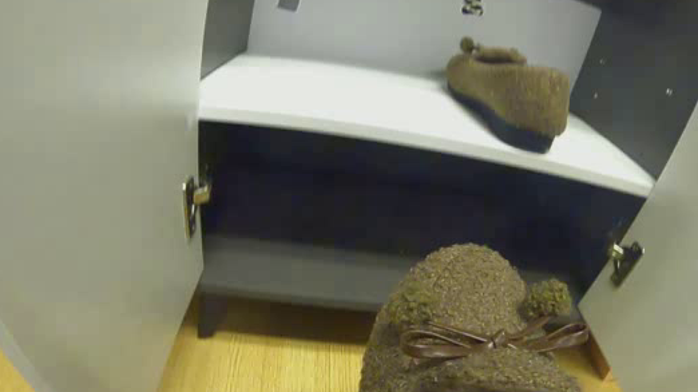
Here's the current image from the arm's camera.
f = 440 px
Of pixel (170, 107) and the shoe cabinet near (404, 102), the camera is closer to pixel (170, 107).
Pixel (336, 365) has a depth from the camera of 51.5 cm.
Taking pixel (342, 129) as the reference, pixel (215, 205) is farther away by 17.8 cm.
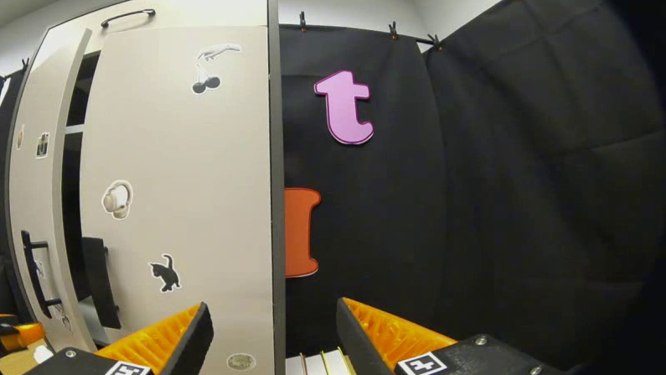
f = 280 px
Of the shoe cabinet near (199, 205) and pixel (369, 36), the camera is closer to the shoe cabinet near (199, 205).
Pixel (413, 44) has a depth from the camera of 110.1 cm.
